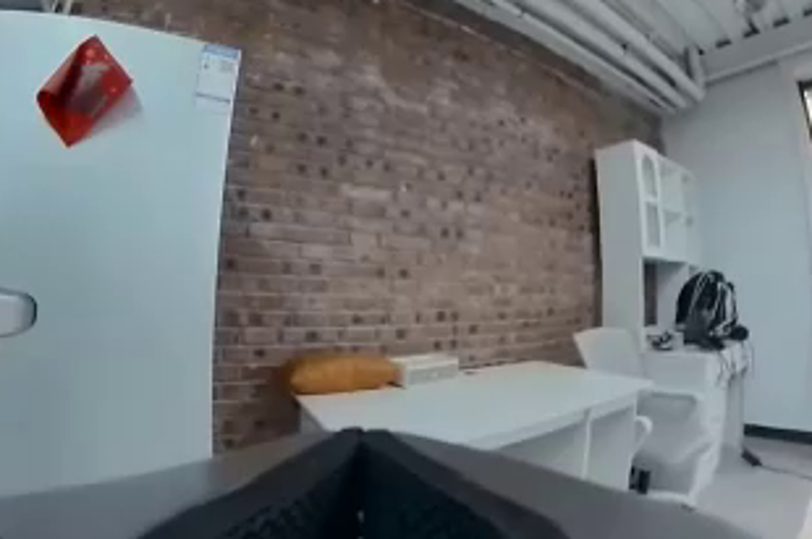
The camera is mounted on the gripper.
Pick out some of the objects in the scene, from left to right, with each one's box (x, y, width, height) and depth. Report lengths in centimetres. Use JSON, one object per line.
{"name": "red plastic bag", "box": [37, 37, 94, 110], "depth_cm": 54.3}
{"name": "orange pillow", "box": [286, 356, 112, 39], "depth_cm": 113.6}
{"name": "white box", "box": [390, 353, 71, 34], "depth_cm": 132.4}
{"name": "white chair", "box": [574, 327, 123, 178], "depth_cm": 166.1}
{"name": "white cabinet", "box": [595, 141, 104, 186], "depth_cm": 193.1}
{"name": "black backpack", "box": [676, 270, 73, 78], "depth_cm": 175.4}

